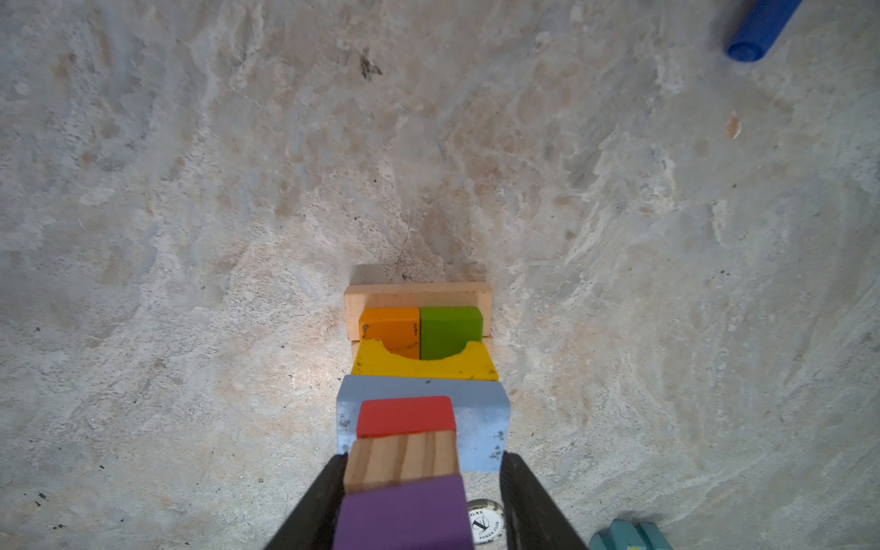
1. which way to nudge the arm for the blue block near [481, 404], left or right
Aligning the TCP with the blue block near [481, 404] requires a shift to the right.
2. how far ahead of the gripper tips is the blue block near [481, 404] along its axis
Projected onto the approach axis, the distance from the fingertips to the blue block near [481, 404] comes to 1.8 cm.
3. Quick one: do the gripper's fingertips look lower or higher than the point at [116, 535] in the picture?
In the picture, the gripper's fingertips appear higher than the point at [116, 535].
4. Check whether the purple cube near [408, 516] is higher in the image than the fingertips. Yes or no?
No.
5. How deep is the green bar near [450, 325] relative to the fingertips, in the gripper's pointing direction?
The gripper's remaining advance to be level with the green bar near [450, 325] is 6.1 cm.
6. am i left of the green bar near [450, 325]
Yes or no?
yes
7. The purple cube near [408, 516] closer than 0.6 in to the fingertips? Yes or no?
no
